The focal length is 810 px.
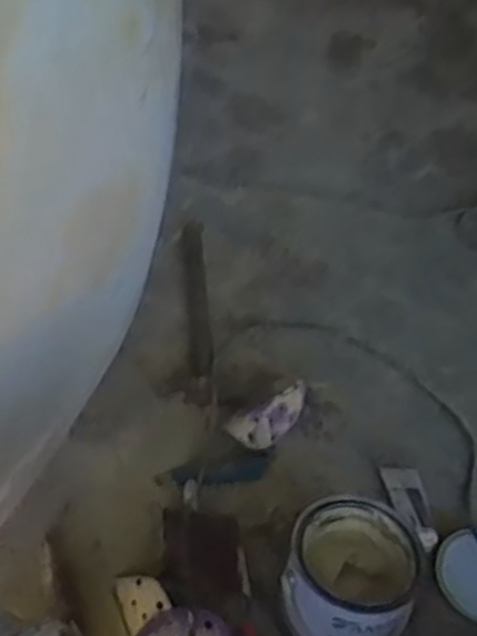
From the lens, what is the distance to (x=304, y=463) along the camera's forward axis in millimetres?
1126

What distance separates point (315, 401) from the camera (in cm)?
122.8

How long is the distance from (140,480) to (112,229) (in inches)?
24.50

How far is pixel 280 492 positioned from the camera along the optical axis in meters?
1.100

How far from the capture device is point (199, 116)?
1852mm

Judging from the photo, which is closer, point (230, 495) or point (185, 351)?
point (230, 495)

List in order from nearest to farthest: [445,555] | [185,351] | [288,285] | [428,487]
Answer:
[445,555], [428,487], [185,351], [288,285]

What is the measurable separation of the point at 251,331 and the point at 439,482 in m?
0.372

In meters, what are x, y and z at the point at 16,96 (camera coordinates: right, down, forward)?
(-0.106, -0.105, 0.395)

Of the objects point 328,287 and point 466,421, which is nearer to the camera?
point 466,421

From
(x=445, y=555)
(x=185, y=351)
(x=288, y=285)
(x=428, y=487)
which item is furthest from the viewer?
(x=288, y=285)

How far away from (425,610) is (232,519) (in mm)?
261

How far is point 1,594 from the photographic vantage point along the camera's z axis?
37.86 inches

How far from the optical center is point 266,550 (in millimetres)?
1023

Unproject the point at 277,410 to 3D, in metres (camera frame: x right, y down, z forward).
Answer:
(0.055, 0.133, 1.154)

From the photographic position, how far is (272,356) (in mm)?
1289

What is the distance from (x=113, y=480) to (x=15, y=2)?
0.799 m

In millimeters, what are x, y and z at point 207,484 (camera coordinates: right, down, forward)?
(-42, 227, 1089)

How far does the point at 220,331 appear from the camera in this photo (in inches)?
52.40

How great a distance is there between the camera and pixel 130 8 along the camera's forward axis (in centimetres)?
46.4

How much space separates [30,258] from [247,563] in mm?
658

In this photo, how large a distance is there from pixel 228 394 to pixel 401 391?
264 mm
